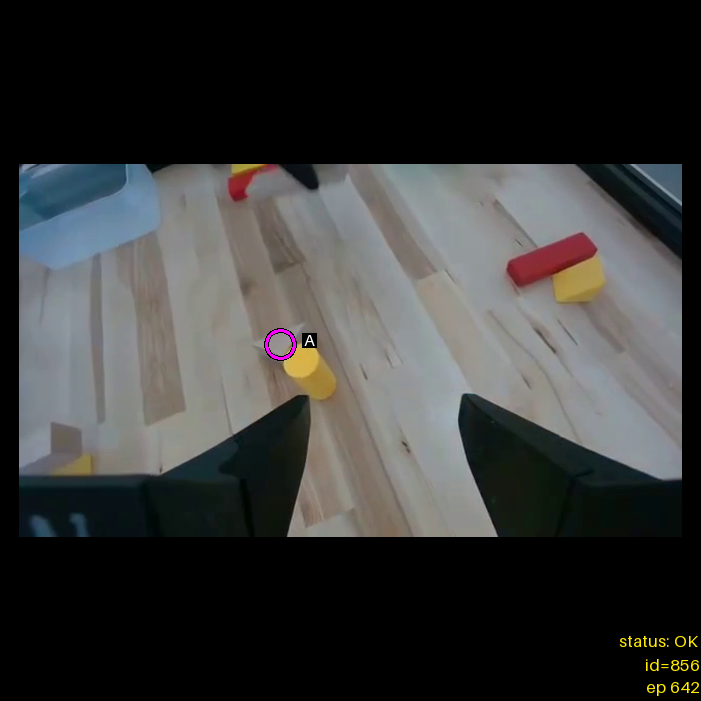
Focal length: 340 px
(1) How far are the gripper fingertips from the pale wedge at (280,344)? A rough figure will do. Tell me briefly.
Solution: Measured from the fingertips, the pale wedge at (280,344) is 23 cm away.
